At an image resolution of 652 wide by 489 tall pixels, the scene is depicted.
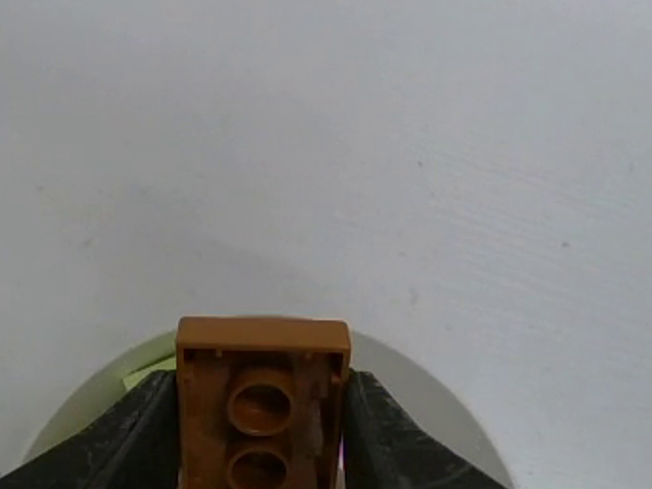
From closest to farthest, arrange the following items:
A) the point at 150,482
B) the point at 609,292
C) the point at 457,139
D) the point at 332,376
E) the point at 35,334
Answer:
the point at 150,482 < the point at 332,376 < the point at 35,334 < the point at 609,292 < the point at 457,139

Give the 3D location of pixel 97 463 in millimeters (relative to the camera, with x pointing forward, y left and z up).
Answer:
(93, 30, -28)

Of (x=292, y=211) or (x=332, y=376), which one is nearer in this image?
(x=332, y=376)

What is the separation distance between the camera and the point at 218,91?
1.180ft

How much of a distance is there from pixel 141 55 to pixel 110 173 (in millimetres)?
66

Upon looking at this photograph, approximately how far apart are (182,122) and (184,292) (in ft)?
0.280

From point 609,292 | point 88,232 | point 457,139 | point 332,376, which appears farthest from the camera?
point 457,139

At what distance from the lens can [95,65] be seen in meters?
0.356

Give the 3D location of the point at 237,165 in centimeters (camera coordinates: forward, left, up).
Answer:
(34.5, 4.1, 3.6)

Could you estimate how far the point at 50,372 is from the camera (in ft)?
0.963

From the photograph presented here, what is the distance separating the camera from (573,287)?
0.342 meters

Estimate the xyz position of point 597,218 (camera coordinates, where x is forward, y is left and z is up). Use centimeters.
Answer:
(35.9, -12.8, 1.2)

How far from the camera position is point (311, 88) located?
1.206 feet

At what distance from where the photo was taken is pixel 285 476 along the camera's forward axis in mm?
142

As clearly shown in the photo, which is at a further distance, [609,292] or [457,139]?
[457,139]

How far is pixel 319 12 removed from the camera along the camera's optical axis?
15.26 inches

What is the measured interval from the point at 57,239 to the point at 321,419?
21.3 cm

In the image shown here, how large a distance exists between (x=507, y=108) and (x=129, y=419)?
30.7cm

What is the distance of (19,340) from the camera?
0.297m

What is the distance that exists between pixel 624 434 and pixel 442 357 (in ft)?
0.276

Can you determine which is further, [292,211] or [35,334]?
[292,211]

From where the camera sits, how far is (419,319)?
326mm

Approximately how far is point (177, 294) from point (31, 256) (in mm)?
65
